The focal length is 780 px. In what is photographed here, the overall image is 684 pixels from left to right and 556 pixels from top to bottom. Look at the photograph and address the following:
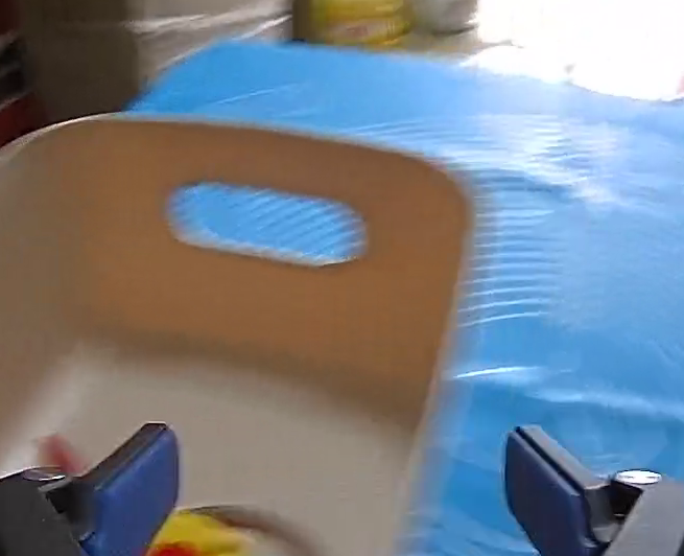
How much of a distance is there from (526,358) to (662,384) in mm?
67

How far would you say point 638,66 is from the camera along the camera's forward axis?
5.575 feet

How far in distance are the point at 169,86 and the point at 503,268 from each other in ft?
1.097

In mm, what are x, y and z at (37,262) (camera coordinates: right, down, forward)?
(-137, -6, 333)

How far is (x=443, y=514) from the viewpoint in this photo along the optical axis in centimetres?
30.1

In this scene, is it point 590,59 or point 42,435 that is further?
point 590,59

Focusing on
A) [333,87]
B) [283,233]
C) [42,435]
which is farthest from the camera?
[333,87]

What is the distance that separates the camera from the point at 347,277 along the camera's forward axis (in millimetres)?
326

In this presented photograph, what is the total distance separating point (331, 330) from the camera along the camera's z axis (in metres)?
0.342

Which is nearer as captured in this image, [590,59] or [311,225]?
[311,225]

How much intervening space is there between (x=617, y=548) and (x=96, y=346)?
0.328m

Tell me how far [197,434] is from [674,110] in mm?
431

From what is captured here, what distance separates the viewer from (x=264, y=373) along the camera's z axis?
35.7 cm

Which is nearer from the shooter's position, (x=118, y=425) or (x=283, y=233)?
(x=118, y=425)

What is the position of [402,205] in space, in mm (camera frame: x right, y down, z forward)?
(23, -28, 298)

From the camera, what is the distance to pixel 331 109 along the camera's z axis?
1.848 ft

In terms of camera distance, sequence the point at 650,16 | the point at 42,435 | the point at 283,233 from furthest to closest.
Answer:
the point at 650,16, the point at 283,233, the point at 42,435

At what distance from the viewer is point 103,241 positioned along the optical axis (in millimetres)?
352

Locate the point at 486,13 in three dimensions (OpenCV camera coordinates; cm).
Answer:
(37.1, -68.4, 192.2)

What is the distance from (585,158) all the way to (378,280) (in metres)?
0.246

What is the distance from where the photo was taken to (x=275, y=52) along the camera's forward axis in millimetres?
652

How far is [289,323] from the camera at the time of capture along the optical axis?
34.8cm

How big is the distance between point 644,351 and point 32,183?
296 millimetres
